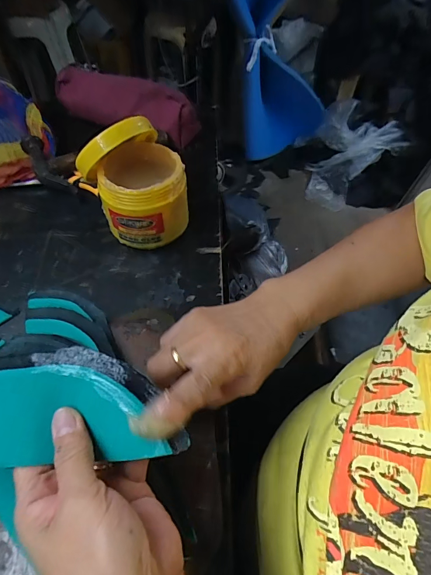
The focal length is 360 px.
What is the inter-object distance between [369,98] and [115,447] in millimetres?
1639

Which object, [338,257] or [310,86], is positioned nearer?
[338,257]

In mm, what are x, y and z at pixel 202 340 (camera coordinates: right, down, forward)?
(-10, 39, 264)

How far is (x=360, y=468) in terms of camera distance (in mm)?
201

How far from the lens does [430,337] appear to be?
0.667ft

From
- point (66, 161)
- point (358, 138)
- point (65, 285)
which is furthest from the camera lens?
point (358, 138)

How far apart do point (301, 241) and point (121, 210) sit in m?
1.122

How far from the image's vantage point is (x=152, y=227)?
390 millimetres

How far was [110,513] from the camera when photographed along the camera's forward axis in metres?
0.173

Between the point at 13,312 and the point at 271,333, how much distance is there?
0.894 feet

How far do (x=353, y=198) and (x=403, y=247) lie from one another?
127.3 cm

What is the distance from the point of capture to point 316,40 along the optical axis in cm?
152.2

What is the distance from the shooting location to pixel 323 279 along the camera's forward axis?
322mm

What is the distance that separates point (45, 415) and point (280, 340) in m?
0.173

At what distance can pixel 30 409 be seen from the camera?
8.54 inches

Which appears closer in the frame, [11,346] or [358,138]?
[11,346]

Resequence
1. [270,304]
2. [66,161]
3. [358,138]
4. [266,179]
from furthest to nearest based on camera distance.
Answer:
[266,179]
[358,138]
[66,161]
[270,304]

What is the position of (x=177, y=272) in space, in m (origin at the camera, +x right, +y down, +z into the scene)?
(-0.043, -0.018, 0.410)

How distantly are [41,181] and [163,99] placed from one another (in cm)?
20.9

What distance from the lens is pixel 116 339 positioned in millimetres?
341

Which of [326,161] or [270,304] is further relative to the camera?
[326,161]

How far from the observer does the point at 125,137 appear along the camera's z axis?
351 mm

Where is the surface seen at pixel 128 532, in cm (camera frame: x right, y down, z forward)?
(-4.2, 11.7, 17.1)
